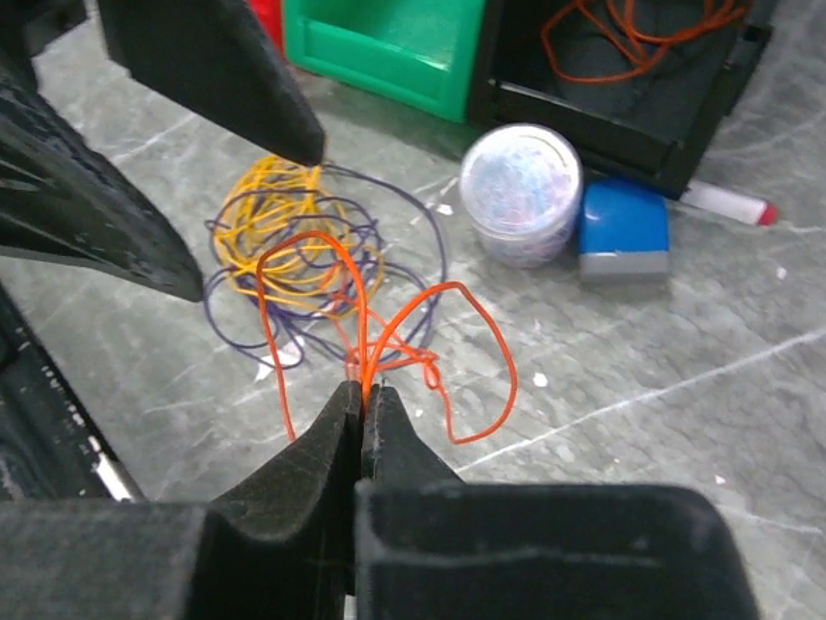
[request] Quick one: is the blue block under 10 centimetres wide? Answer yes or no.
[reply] Yes
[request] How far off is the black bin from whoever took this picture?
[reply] About 29.3 centimetres
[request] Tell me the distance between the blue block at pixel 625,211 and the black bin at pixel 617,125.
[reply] About 4.3 centimetres
